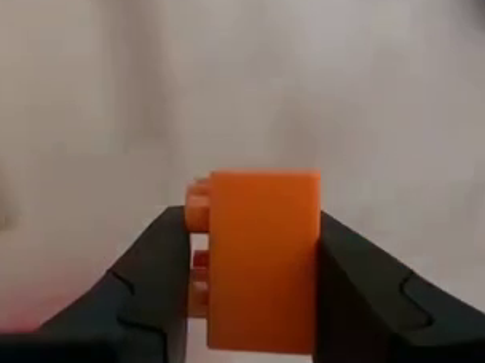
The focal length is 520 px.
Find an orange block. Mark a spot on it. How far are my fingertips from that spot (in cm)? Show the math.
Where the fingertips would meet: at (246, 225), depth: about 10.9 cm
Orange block: at (265, 204), depth: about 8.9 cm
Ahead = object depth - fingertip depth = 8.9 - 10.9 = -2.0 cm
Right of the fingertips: about 0.1 cm
Down from the fingertips: about -0.7 cm
Distance = sqrt(ahead^2 + right^2 + down^2) = sqrt((-2.0)^2 + 0.1^2 + (-0.7)^2) = 2.1 cm
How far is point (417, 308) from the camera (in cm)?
6.4
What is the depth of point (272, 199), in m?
0.089
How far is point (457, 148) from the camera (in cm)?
23.4
